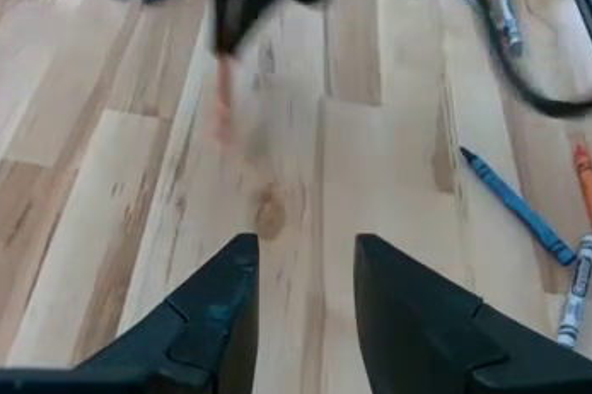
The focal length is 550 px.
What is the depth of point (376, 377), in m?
0.089
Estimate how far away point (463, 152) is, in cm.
35.5
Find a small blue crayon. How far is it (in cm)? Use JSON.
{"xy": [533, 220], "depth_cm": 32.4}
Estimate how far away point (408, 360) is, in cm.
7.6
